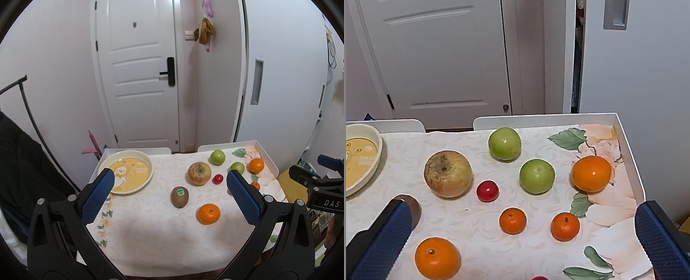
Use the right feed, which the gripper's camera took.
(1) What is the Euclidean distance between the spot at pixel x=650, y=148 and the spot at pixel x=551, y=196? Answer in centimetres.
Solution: Around 39.4 cm.
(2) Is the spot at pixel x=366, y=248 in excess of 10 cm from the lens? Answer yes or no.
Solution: no
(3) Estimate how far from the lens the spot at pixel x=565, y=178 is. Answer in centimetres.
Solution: Close to 41.6 cm.
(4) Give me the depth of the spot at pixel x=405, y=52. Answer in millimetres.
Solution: The camera is 1281 mm from the spot at pixel x=405, y=52.
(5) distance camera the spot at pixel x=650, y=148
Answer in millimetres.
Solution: 641 mm.
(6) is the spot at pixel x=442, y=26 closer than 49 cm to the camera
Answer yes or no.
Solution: no
